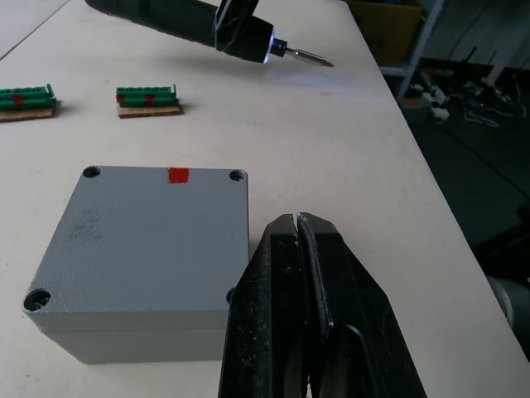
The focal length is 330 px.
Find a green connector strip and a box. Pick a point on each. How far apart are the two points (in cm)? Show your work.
Green connector strip: at (129, 97), depth ≈ 25.1 cm
Box: at (146, 254), depth ≈ 11.7 cm
Gap in the image plane ≈ 11.7 cm
Depth gap = 25.1 − 11.7 = 13.4 cm
Straight-line distance = √(gap in the image plane² + depth gap²) = √(11.7² + 13.4²) = 17.8 cm
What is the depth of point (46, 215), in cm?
18.8
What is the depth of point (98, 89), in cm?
27.6
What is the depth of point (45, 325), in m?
0.11
